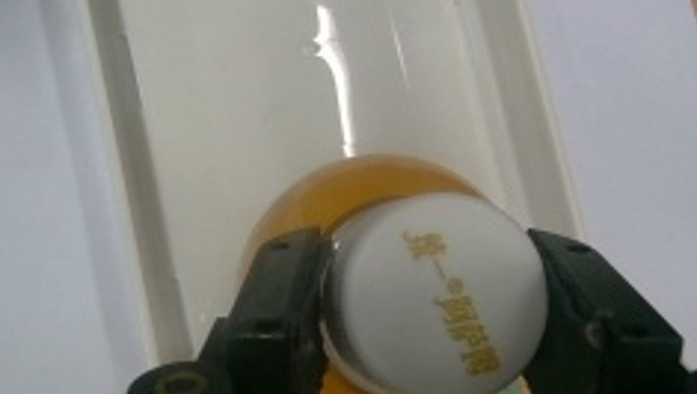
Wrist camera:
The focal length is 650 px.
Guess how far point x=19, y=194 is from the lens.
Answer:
11.1 inches
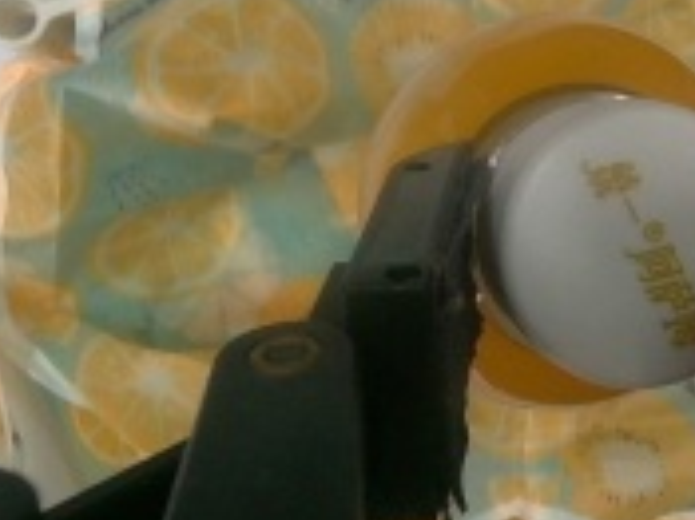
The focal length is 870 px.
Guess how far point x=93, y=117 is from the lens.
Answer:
9.0 inches
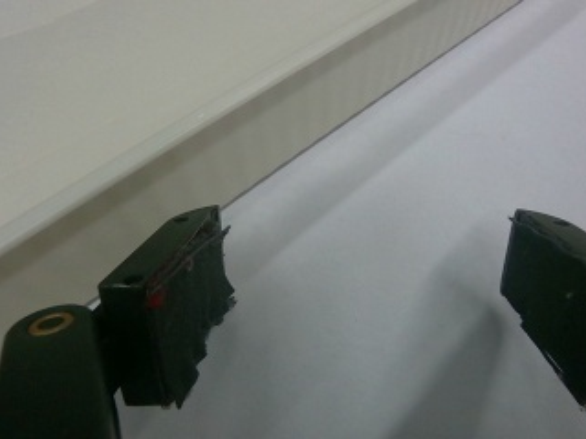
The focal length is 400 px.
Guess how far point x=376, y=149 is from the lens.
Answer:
5.1 inches
